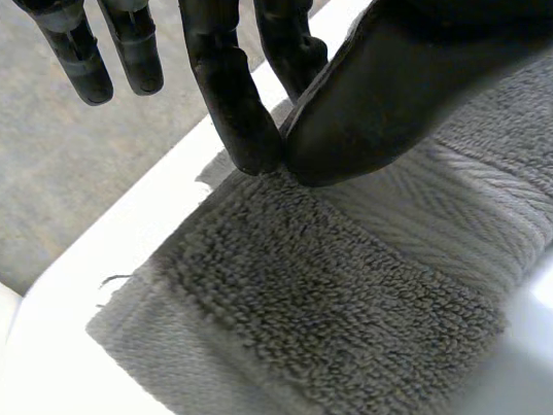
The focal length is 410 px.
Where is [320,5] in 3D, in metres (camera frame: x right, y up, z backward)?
(0.079, 0.364, -0.728)

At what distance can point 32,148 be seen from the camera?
0.594 metres

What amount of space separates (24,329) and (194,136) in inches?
14.06

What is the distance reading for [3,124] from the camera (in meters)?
0.572

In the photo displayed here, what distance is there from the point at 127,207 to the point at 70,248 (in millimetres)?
130

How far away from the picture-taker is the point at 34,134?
59.2 cm

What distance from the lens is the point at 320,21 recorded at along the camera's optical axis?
67.6 cm

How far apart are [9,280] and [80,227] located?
0.440 ft

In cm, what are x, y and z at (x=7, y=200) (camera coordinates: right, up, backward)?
(-40.7, 1.1, -59.7)

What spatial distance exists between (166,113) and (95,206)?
19.1 cm

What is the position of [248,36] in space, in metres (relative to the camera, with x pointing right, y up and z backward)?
(-0.048, 0.293, -0.690)

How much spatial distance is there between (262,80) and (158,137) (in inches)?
7.67

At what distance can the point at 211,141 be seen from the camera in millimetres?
571

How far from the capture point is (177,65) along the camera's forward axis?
2.142 feet

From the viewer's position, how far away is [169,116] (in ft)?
2.185

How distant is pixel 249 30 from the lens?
689 mm

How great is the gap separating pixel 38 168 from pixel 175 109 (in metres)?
0.230

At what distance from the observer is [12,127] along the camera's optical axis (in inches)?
22.75
